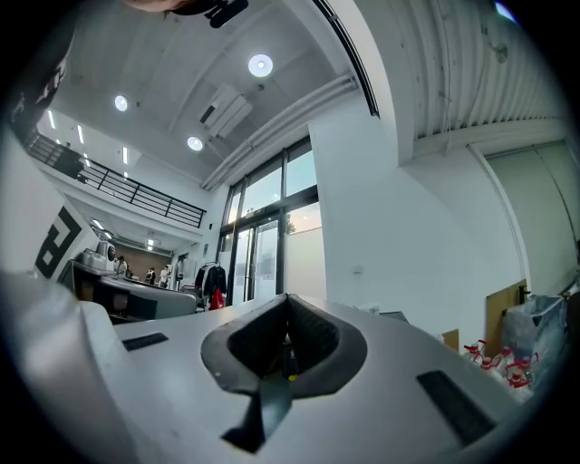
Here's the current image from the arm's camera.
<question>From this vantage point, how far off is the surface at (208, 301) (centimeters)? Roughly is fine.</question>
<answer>Depth: 264 cm.</answer>
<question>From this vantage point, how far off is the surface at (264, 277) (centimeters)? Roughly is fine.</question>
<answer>Depth: 253 cm.</answer>
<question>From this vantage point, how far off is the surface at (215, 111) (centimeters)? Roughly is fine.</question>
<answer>Depth: 294 cm.</answer>
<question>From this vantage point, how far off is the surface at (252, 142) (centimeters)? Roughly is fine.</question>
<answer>Depth: 359 cm.</answer>
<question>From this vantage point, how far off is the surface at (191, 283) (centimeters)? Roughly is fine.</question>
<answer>Depth: 375 cm.</answer>
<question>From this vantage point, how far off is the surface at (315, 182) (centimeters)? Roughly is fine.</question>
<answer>Depth: 251 cm.</answer>
